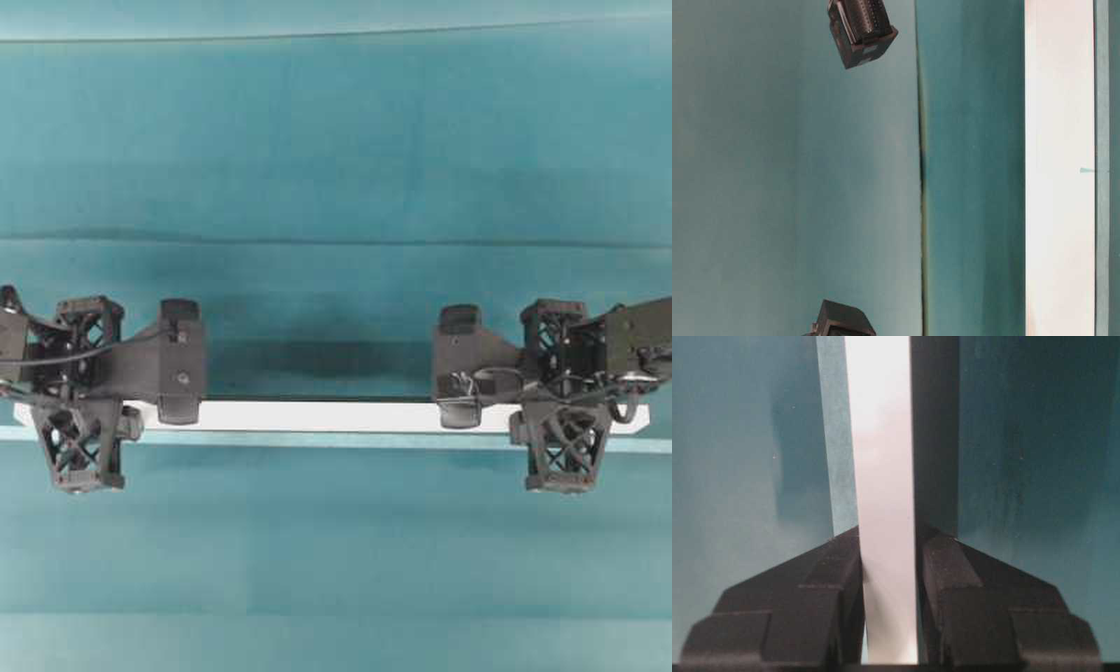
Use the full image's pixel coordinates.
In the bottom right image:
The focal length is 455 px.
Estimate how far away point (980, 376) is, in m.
0.151
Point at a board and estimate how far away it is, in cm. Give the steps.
Position in the image: (883, 441)
Edges: (856, 500), (913, 499)
Span in the image = √((913 - 856)² + (500 - 499)²) = 57 px
True span ≈ 1.4 cm
Depth = focal length · true span / span in the image = 455 · 1.4 / 57 = 11.2 cm
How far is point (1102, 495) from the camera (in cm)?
16.4
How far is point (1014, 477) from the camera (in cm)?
16.4
